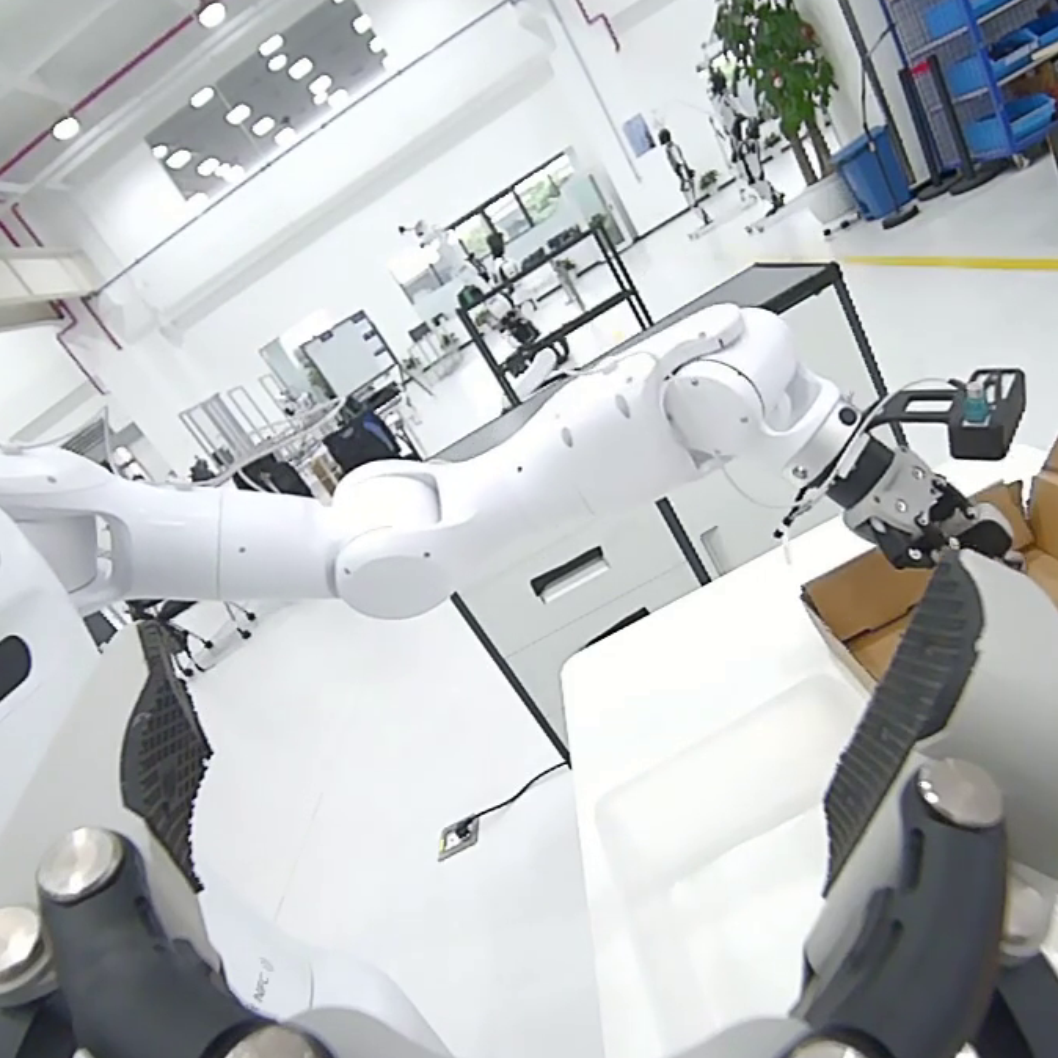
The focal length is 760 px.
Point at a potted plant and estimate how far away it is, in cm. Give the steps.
Location: (777, 52)
Edges: (754, 90), (820, 48)
Span in the image = sqrt((820 - 754)**2 + (90 - 48)**2) = 78 px
Real span ~ 43.2 cm
Distance from the camera = focal length * real span / span in the image = 760 * 43.2 / 78 = 420.9 cm
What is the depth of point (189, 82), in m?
5.728
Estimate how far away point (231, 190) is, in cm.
593.6
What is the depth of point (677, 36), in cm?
563.7
